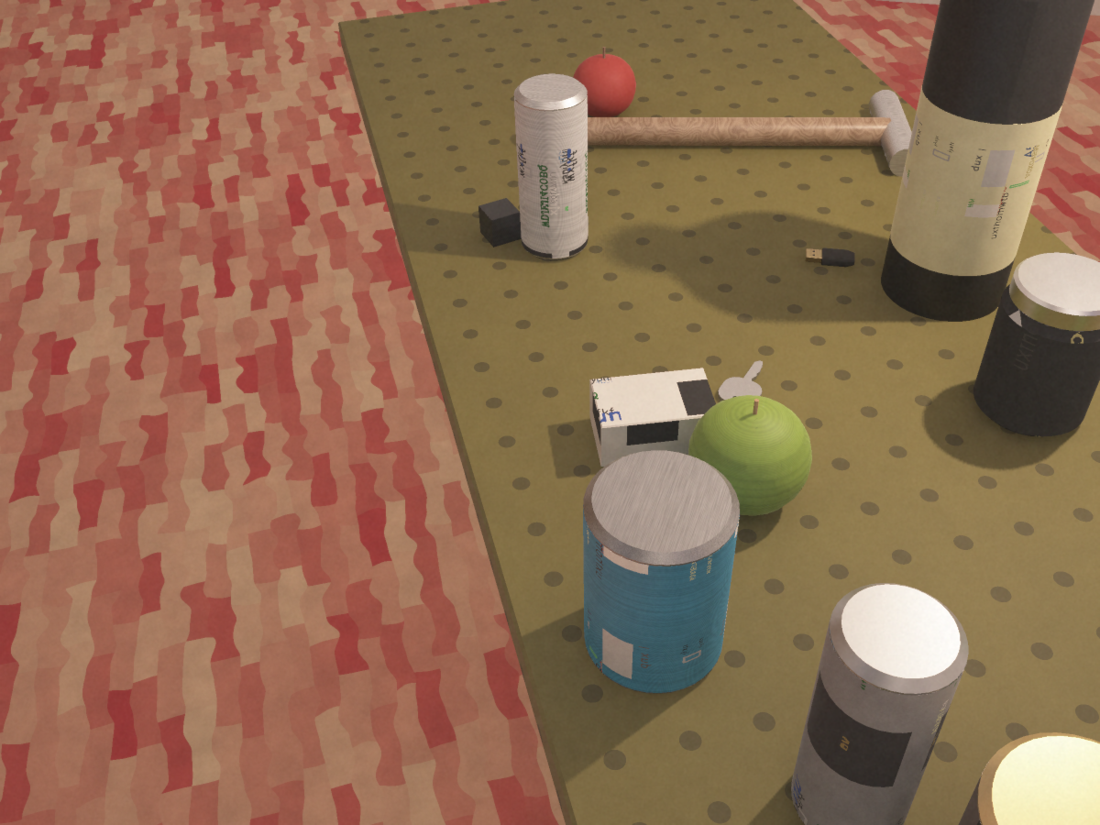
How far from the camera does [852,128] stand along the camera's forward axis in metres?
0.961

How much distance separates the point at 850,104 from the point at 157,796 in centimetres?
118.9

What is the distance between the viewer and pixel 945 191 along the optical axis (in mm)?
726

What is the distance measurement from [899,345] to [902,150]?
0.238m

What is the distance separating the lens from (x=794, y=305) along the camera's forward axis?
0.807 m

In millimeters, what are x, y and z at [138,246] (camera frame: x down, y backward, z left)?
(-365, -2395, 903)

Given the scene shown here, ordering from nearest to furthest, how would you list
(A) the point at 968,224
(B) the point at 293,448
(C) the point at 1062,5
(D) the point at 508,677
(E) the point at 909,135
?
(C) the point at 1062,5, (A) the point at 968,224, (E) the point at 909,135, (D) the point at 508,677, (B) the point at 293,448

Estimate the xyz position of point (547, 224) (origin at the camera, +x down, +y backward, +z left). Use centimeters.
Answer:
(-14.4, -83.2, 0.2)

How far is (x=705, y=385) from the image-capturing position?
69.0cm

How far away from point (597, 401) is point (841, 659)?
29.0 centimetres

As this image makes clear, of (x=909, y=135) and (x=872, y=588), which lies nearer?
(x=872, y=588)

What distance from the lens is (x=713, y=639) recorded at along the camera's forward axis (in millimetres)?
548

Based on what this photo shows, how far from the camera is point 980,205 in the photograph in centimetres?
72.3

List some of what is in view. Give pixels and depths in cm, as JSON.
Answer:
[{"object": "box", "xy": [647, 412], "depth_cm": 67.3}, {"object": "cube", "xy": [500, 222], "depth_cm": 86.2}]

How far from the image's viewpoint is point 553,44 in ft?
3.803

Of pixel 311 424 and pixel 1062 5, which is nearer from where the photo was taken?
pixel 1062 5

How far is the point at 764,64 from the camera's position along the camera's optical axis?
1109mm

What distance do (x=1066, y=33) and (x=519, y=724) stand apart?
1.117 m
